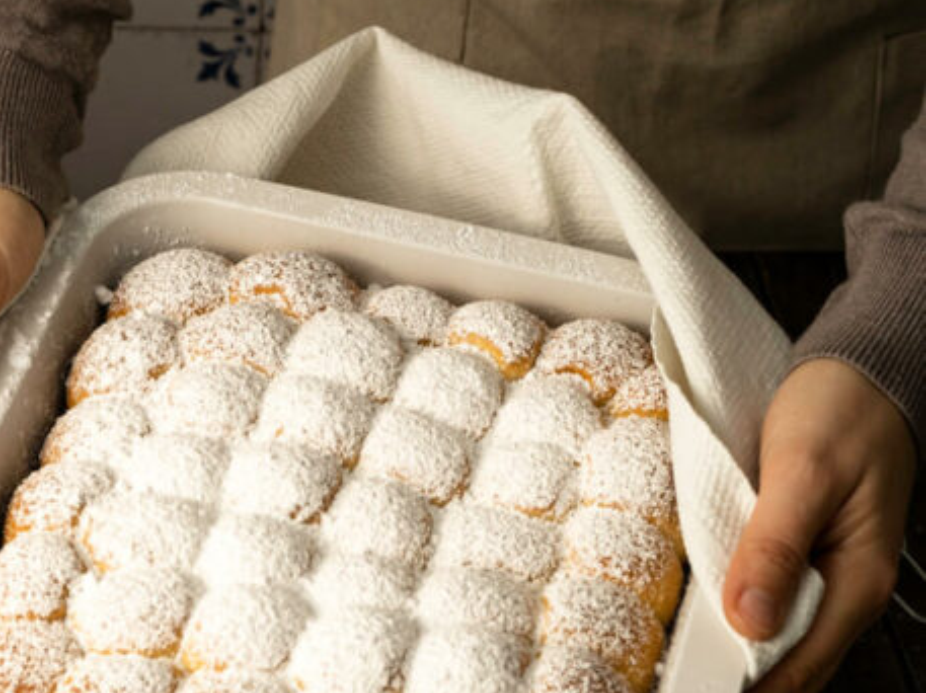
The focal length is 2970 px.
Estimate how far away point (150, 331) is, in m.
1.04
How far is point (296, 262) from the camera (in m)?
1.07
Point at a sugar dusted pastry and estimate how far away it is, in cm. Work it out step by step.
Pixel: (343, 556)
Edge pixels: (7, 517), (679, 592)
Size in the image = sqrt((679 - 7)^2 + (592 - 517)^2) = 676 px
Real size: about 21.9 cm
Depth = focal length * real size / size in the image = 2970 * 21.9 / 676 = 96.2 cm
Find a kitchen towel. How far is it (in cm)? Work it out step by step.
Pixel: (527, 191)
Edge pixels: (311, 59), (821, 582)
Size in the image = sqrt((821 - 311)^2 + (582 - 59)^2) = 730 px
Real size: about 27.4 cm
Depth = focal length * real size / size in the image = 2970 * 27.4 / 730 = 111.5 cm
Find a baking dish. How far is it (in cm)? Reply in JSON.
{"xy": [35, 398], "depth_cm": 102.5}
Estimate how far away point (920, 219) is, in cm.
101.5
